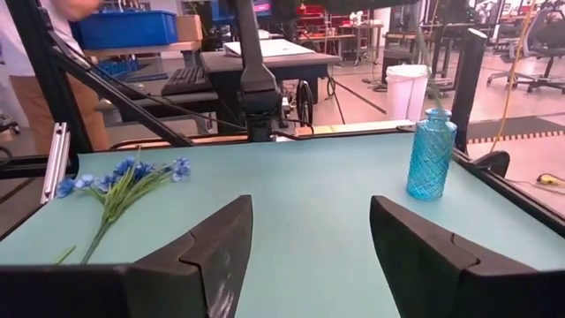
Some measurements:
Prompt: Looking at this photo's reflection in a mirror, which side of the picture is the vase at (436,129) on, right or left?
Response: Left.

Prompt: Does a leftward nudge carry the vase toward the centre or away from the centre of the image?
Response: Toward the centre.

